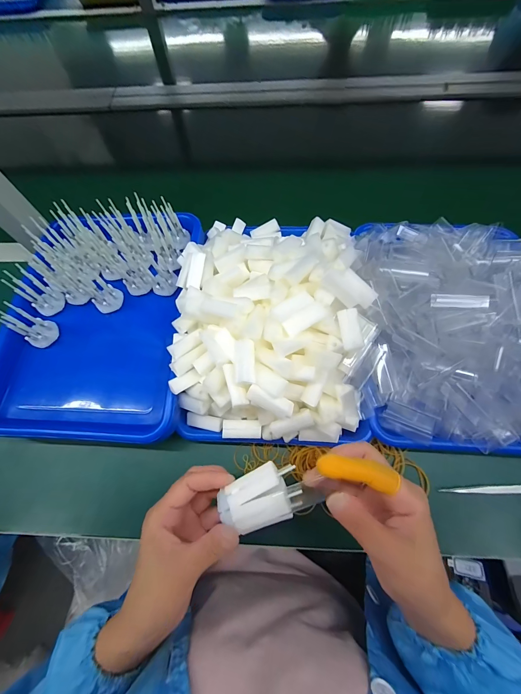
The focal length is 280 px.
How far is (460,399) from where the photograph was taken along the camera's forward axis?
31.6 centimetres

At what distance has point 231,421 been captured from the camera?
13.27 inches

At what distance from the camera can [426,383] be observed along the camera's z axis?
324 millimetres

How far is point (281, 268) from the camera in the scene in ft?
1.020

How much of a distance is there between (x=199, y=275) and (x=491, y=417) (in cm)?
37.1

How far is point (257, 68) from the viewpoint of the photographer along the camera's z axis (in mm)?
1610

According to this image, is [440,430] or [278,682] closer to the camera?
[278,682]

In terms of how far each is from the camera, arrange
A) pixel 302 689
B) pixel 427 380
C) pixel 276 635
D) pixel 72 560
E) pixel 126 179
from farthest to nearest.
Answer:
pixel 126 179 → pixel 72 560 → pixel 427 380 → pixel 276 635 → pixel 302 689

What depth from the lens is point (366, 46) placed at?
171.4 cm

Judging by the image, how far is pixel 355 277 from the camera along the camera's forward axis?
30.4 centimetres

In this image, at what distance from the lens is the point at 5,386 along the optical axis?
36.8cm

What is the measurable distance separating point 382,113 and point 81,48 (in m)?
1.470

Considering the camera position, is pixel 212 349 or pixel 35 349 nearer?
pixel 212 349

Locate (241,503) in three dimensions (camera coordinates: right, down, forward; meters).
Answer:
(-0.016, 0.127, 0.230)

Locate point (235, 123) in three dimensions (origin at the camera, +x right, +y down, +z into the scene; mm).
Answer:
(-116, -1034, 1309)

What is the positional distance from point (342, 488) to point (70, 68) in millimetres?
1734

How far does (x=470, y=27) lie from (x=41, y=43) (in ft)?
4.880

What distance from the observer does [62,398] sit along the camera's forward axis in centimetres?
42.2

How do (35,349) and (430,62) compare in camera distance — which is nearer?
(35,349)

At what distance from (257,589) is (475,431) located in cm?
30.9

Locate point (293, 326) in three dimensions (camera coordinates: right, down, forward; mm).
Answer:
(34, -21, 291)

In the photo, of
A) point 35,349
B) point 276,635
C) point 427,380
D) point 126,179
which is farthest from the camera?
point 126,179

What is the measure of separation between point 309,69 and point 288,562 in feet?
6.930
